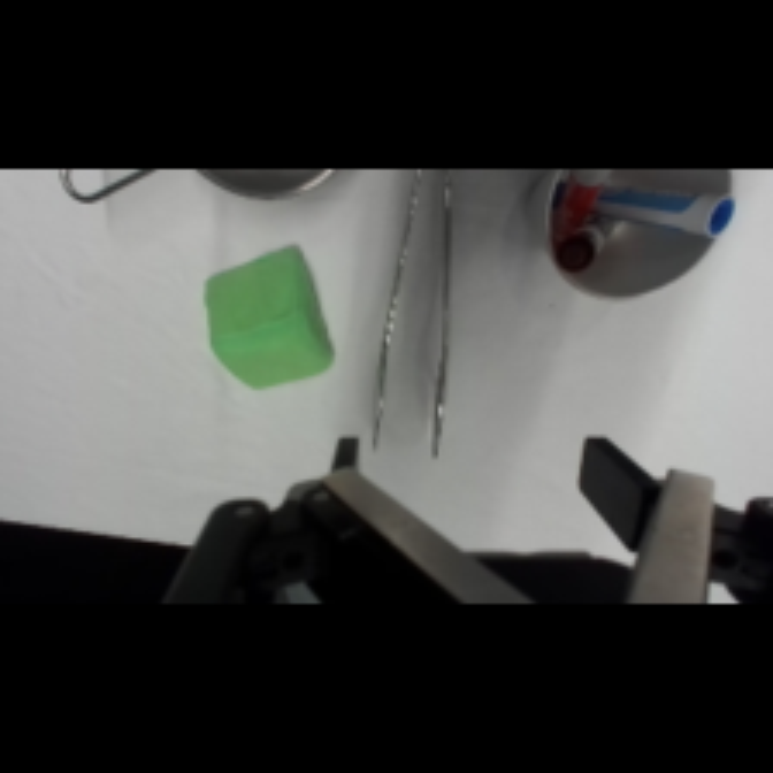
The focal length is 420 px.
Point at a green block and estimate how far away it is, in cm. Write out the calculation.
Location: (267, 315)
Edge pixels: (249, 264), (280, 380)
Size in the image = √((280 − 249)² + (380 − 264)²) = 120 px
Real size ≈ 9.7 cm
Distance from the camera = focal length × real size / size in the image = 420 × 9.7 / 120 = 33.9 cm
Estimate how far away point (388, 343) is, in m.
0.356
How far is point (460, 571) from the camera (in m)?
0.076
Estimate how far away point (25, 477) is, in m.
0.431
